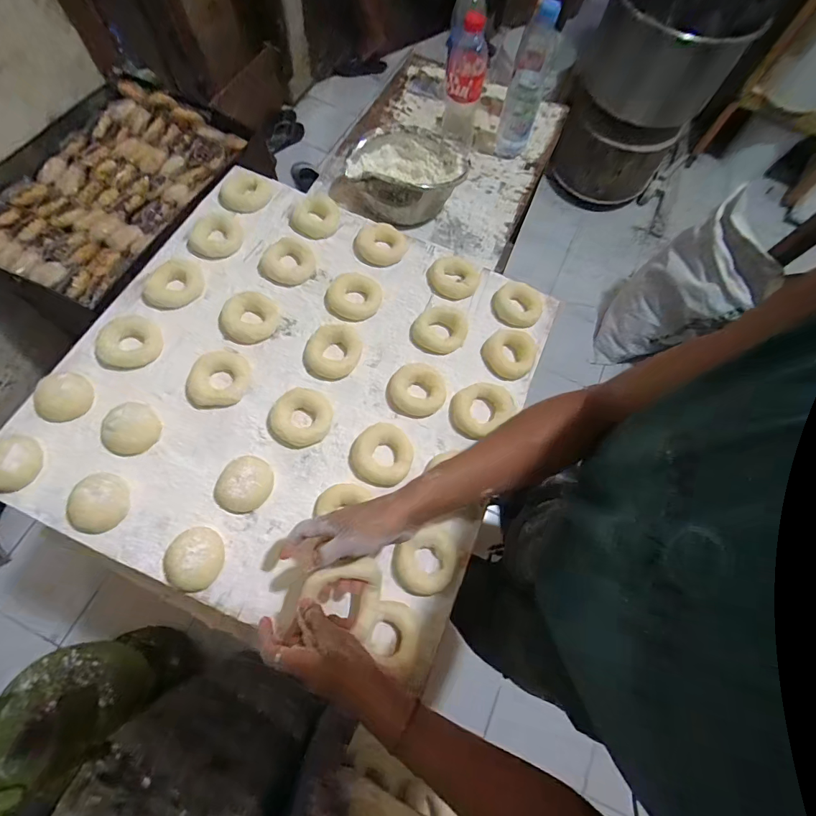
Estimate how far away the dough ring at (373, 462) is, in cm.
50.5
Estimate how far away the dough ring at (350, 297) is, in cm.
58.3
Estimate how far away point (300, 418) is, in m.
0.507
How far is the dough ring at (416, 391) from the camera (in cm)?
53.8
